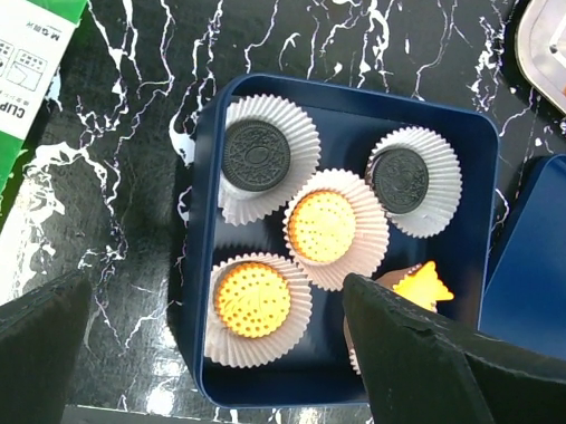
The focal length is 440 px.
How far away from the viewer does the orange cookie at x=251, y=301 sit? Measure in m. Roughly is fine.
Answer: 0.28 meters
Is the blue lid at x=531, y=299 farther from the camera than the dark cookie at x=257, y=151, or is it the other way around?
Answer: the blue lid
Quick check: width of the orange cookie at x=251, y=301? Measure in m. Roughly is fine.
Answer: 0.05 meters
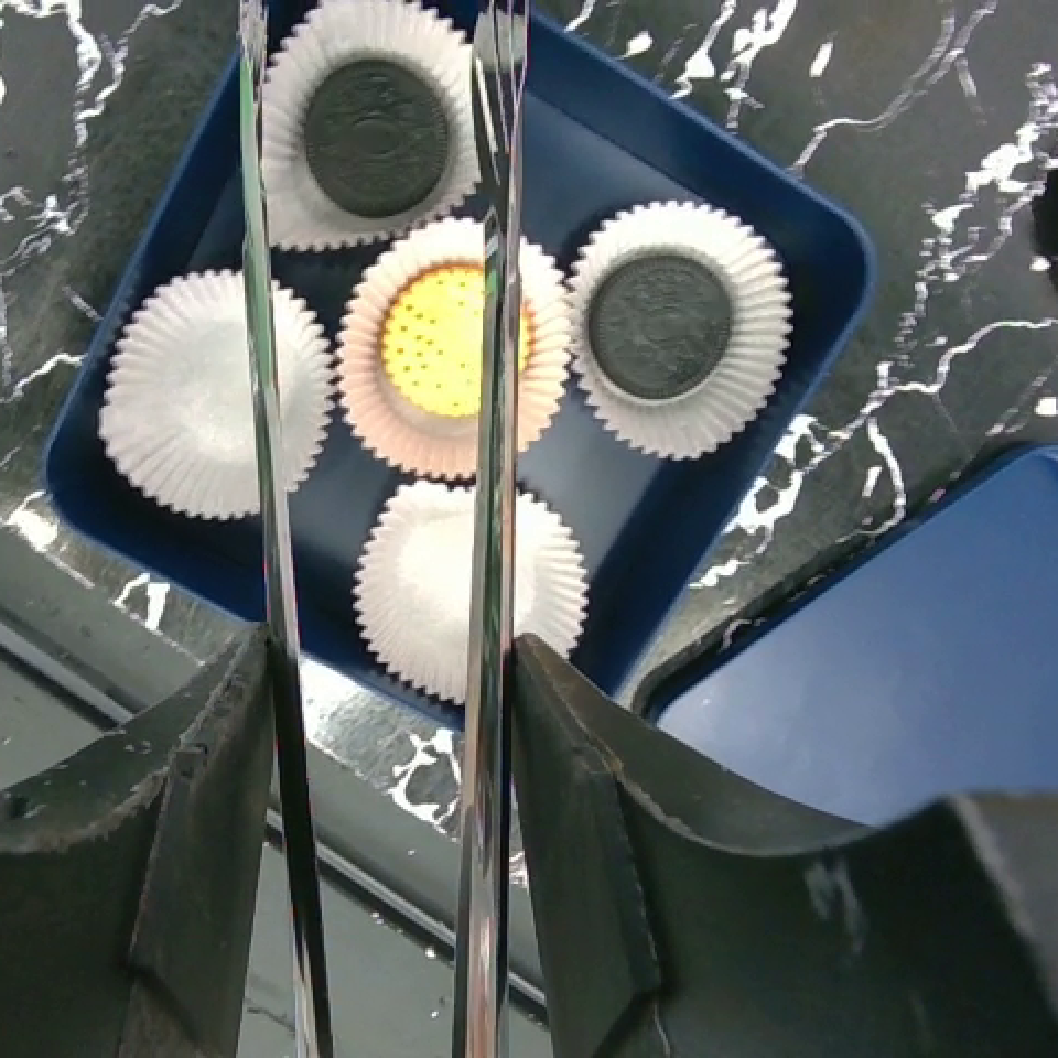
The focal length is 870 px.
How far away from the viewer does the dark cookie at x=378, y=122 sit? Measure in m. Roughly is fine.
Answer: 0.27 meters
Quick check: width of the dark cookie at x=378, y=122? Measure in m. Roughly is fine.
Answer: 0.04 meters
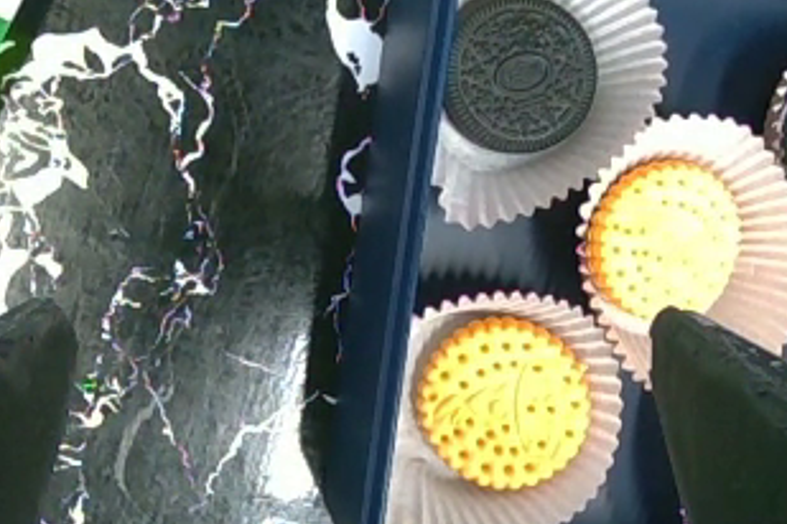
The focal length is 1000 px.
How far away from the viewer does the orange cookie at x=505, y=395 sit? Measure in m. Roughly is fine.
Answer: 0.28 meters
